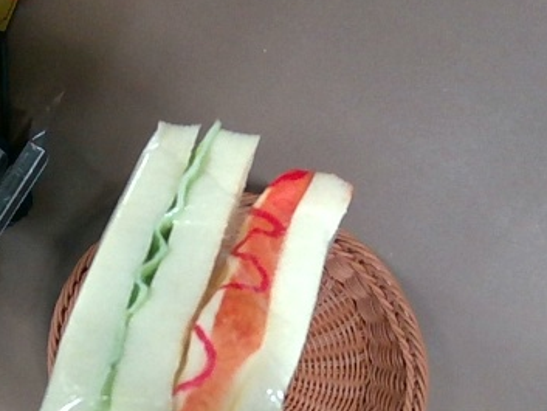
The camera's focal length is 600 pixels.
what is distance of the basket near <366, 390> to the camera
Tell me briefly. The basket near <366, 390> sits 48.3 cm from the camera.
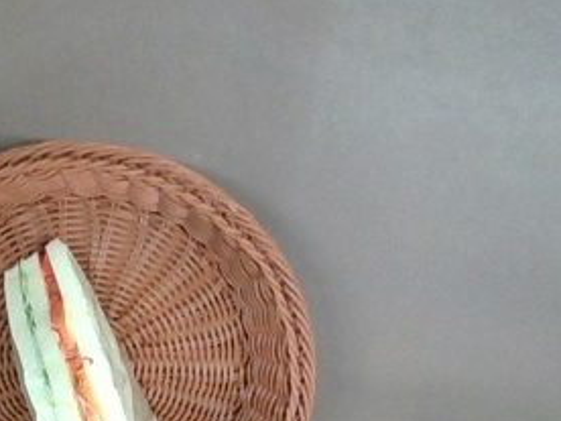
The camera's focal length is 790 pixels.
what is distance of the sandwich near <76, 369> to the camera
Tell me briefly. The sandwich near <76, 369> sits 42.8 cm from the camera.
